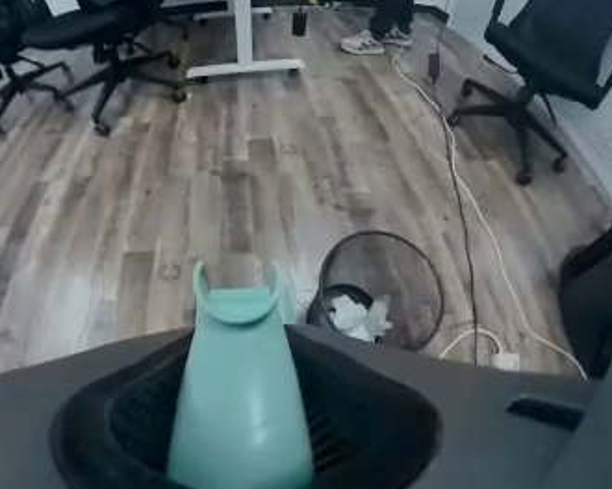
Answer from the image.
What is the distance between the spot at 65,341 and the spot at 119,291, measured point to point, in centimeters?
I get 20.8 centimeters.
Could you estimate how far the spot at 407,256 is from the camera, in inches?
Roughly 23.2 inches.
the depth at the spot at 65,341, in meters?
It's 0.577 meters away.
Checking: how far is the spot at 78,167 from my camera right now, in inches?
32.2 inches or so.
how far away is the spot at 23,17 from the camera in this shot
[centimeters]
Its depth is about 57.2 centimeters.
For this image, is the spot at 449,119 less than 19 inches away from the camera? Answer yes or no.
No
